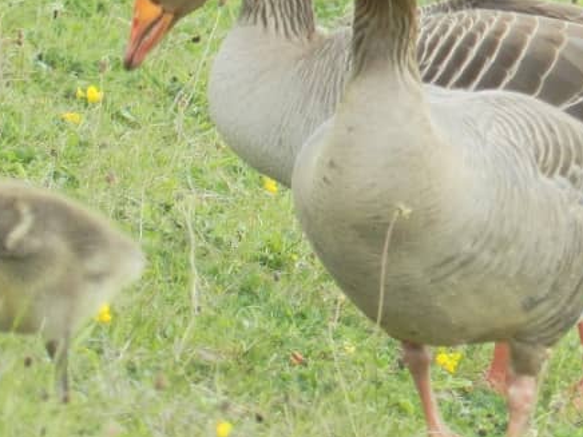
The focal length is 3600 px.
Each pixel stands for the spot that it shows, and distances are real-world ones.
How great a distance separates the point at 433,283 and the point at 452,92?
1.75 metres

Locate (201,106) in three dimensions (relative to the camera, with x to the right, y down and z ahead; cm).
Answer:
(-42, -53, 1682)

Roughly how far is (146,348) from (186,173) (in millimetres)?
3702

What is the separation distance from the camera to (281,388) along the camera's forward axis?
12316mm

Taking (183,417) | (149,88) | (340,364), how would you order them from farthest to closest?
(149,88) → (340,364) → (183,417)

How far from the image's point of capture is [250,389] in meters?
12.1

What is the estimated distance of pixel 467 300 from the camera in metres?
11.2

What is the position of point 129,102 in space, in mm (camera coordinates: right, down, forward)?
(-738, -529, 16359)

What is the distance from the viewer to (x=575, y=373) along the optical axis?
47.2 feet

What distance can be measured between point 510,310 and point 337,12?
751 centimetres

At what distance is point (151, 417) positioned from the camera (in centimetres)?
1025

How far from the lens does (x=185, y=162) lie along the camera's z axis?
51.0ft

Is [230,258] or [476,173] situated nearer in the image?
[476,173]

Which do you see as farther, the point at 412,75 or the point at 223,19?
the point at 223,19

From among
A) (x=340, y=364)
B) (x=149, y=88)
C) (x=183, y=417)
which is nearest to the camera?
(x=183, y=417)

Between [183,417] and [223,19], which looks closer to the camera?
[183,417]

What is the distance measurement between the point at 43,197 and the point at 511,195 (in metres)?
1.51

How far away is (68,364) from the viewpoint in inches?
420

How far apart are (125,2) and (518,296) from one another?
22.2ft

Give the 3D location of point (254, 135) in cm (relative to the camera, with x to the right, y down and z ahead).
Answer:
(-14, -32, 1409)

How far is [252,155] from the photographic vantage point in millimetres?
14224

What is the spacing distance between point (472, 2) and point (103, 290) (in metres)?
5.15

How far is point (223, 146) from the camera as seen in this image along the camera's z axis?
16.4 m
